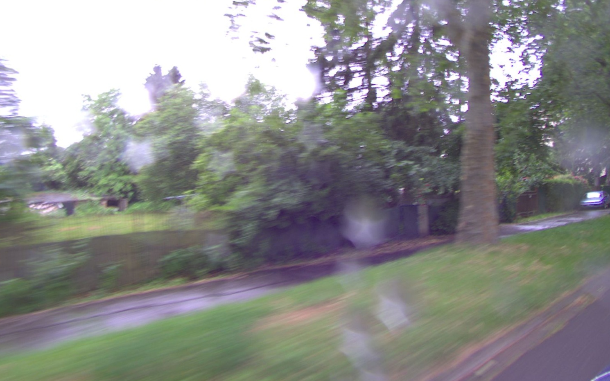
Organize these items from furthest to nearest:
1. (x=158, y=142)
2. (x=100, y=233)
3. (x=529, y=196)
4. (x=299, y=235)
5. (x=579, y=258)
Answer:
(x=529, y=196)
(x=158, y=142)
(x=299, y=235)
(x=100, y=233)
(x=579, y=258)

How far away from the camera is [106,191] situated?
44826mm

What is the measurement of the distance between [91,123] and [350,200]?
45.4 meters

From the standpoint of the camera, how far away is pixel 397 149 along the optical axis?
58.9ft

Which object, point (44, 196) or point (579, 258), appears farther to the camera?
point (44, 196)

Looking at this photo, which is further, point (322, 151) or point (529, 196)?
point (529, 196)

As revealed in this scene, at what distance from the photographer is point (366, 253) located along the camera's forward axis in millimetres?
13991

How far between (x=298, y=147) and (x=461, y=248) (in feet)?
24.7

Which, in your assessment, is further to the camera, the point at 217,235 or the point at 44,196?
the point at 44,196

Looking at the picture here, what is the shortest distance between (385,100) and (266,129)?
13.7 m

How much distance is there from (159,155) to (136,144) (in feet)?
10.3

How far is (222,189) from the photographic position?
53.2 ft

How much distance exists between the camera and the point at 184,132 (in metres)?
21.7

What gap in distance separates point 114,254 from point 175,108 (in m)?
13.7

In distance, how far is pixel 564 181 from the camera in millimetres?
32616

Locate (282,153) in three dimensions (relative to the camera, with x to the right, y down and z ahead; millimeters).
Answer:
(-731, -1152, 13020)

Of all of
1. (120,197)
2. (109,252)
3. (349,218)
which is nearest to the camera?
(109,252)

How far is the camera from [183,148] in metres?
22.0

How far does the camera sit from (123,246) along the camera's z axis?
32.9 feet

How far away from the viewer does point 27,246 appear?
860 cm

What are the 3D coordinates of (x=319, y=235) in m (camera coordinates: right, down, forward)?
(0.50, 1.56, 14.71)

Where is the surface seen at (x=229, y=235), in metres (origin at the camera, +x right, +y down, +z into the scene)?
(-2.20, 1.26, 11.78)

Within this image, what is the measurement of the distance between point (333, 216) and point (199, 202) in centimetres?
572
